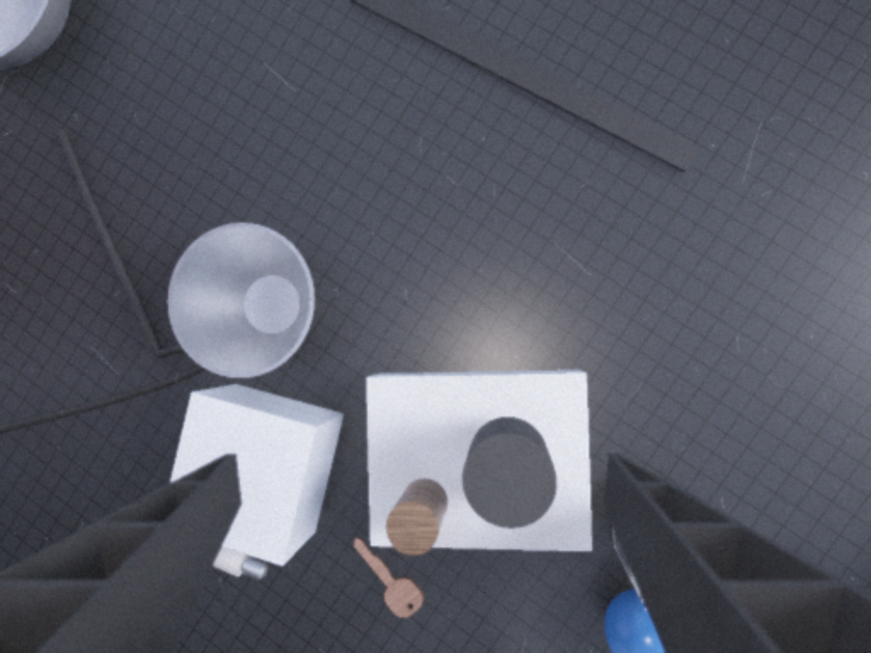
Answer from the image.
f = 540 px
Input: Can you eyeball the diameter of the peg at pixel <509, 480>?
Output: Approximately 4.1 cm.
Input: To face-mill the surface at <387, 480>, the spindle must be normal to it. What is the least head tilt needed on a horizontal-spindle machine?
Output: Approximately 90°.
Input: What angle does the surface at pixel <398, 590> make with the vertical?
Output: Approximately 89°.
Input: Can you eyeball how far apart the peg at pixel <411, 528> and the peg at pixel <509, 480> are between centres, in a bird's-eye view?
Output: Approximately 5.1 cm.
